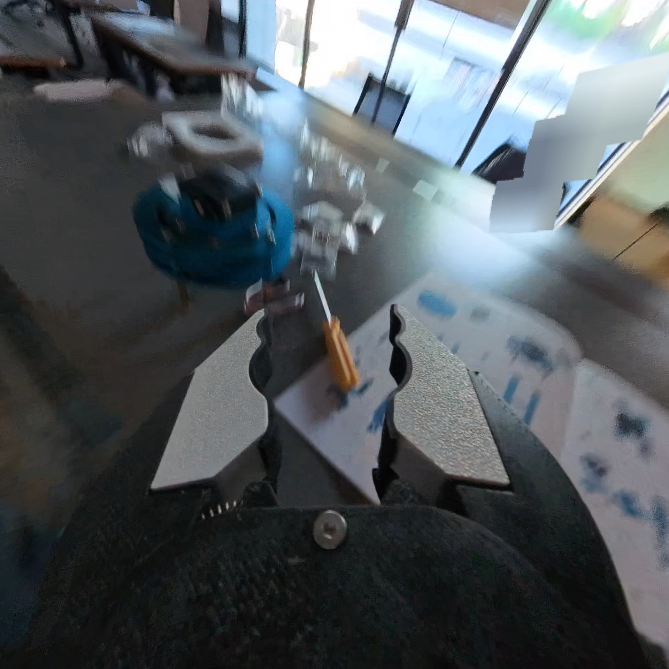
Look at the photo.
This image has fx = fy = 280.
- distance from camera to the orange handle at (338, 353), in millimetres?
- It's roughly 241 millimetres from the lens.
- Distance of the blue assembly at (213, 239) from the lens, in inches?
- 8.1 inches from the camera.
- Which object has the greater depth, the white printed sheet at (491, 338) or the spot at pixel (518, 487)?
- That would be the white printed sheet at (491, 338).
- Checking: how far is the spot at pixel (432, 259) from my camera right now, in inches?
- Depth: 15.6 inches.
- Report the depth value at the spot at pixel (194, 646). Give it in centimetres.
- Looks like 3.8 centimetres.
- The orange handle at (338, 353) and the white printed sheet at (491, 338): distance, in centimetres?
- The distance is about 17.6 centimetres.
